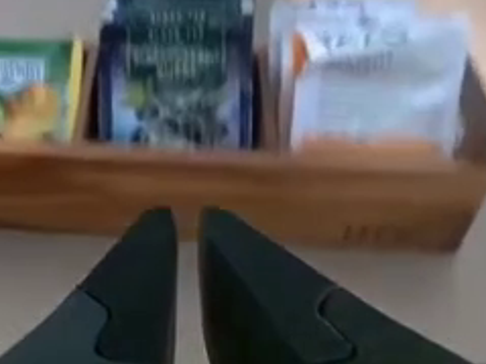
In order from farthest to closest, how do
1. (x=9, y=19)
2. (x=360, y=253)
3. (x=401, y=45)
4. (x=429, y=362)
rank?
(x=9, y=19), (x=360, y=253), (x=401, y=45), (x=429, y=362)

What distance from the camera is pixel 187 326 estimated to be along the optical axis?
10.12 inches

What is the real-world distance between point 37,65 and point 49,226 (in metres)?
0.071

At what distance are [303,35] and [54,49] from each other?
110 mm

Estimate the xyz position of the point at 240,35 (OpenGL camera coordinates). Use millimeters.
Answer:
(-2, 63, -282)

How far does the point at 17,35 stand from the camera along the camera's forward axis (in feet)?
1.227

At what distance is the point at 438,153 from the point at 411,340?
0.698 ft

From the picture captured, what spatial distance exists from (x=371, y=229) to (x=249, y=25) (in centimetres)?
9.8

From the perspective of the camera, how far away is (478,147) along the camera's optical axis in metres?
0.264

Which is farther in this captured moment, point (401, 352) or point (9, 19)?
point (9, 19)

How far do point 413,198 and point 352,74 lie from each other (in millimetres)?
53

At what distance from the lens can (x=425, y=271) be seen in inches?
11.41

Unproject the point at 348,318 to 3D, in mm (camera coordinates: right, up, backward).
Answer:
(10, -14, -71)

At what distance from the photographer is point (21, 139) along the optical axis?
0.262 meters

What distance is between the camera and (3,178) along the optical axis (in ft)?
0.824

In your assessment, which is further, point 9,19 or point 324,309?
point 9,19

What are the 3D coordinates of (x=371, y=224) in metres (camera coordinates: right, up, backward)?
(0.050, -0.016, -0.281)

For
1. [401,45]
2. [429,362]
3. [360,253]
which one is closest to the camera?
[429,362]

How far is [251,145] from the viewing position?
285mm

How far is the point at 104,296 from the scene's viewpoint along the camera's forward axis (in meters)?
0.073

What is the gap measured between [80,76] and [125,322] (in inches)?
8.93

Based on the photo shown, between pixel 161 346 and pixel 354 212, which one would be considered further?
pixel 354 212

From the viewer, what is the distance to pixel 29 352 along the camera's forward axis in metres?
0.061
